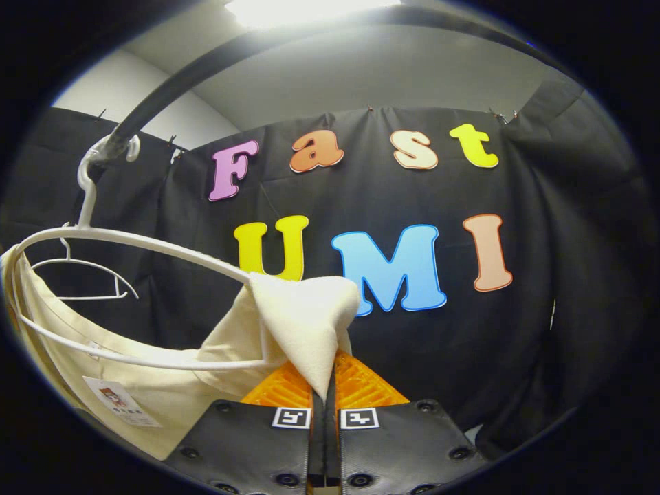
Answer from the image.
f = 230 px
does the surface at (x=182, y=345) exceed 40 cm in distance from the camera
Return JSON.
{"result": true}
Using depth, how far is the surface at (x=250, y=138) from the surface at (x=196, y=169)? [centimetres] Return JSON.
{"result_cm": 33.5}
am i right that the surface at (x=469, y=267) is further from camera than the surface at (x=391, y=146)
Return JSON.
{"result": false}
